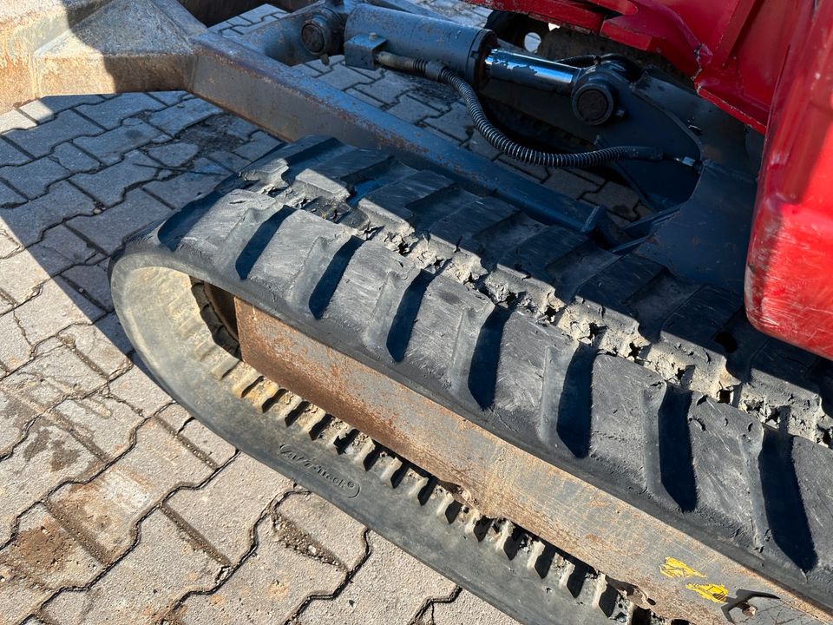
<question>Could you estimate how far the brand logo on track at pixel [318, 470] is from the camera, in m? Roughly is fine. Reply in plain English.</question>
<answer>1.5 m or so.</answer>
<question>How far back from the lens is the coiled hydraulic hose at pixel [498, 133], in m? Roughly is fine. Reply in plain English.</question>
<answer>Around 1.6 m.</answer>
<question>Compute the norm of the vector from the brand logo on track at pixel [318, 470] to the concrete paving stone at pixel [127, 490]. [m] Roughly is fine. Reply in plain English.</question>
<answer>approx 0.3 m</answer>
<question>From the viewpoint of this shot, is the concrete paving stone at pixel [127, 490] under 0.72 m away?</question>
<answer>No</answer>
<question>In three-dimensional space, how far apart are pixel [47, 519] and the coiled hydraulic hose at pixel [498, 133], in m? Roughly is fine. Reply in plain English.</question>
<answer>It's about 0.9 m.</answer>
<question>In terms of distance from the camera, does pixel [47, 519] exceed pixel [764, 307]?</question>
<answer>Yes</answer>
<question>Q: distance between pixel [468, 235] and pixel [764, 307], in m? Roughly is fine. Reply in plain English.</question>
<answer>Close to 0.4 m.</answer>
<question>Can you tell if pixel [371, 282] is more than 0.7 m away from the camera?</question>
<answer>Yes</answer>
